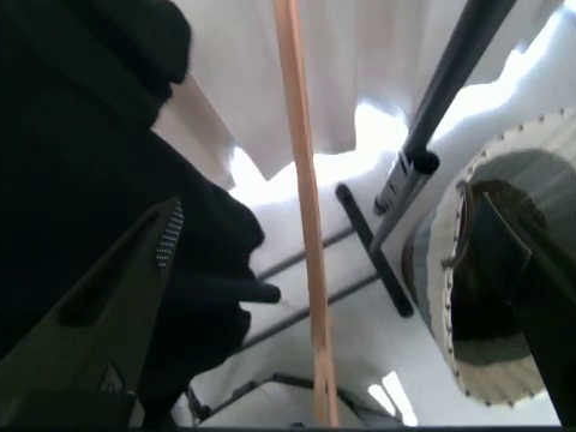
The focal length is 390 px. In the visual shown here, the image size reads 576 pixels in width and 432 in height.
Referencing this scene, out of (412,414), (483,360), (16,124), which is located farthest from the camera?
(412,414)

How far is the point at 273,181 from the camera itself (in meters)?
1.112

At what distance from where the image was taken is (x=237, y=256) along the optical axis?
641 millimetres

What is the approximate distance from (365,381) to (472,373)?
399 millimetres

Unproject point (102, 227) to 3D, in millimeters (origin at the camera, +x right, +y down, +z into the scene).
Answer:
(-146, 9, 308)

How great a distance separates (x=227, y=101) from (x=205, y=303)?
394mm

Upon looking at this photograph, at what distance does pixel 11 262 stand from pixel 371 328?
92.3 cm

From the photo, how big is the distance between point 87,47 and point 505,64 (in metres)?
1.190

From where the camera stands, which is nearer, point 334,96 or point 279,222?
point 334,96

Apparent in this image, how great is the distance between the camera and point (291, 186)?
1118 millimetres

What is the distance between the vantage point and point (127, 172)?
0.326 meters

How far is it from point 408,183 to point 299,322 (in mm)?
737

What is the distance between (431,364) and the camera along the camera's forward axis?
3.283ft

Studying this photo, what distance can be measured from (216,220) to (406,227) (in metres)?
0.676

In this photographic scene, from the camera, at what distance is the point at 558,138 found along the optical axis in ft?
2.374

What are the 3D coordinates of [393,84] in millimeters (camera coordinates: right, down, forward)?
(256, -320, 933)

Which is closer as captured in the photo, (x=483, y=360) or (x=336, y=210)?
(x=483, y=360)

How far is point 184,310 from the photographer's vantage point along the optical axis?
0.447 meters

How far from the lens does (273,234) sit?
1.095 meters

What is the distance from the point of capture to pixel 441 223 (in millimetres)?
679

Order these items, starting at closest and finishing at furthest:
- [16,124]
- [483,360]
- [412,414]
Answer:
[16,124] < [483,360] < [412,414]

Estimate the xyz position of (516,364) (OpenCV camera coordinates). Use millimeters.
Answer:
(410, 265, 680)

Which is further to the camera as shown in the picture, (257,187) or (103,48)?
(257,187)
